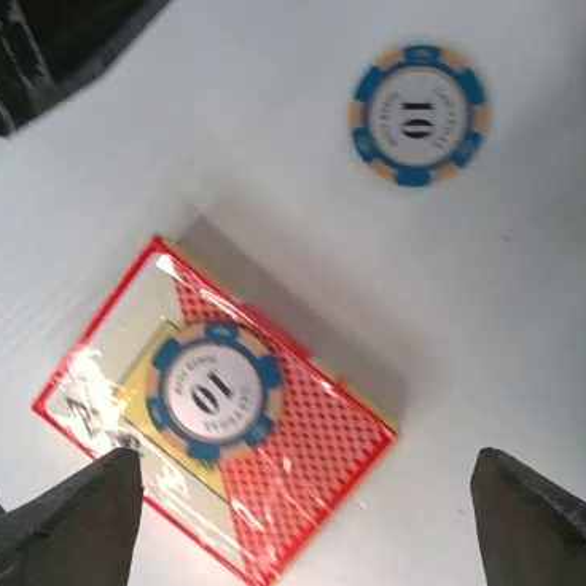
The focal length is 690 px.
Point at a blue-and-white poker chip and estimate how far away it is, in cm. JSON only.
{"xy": [419, 107], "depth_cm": 20.0}
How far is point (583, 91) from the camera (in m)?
0.195
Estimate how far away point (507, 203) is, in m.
0.202
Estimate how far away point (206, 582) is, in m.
0.229
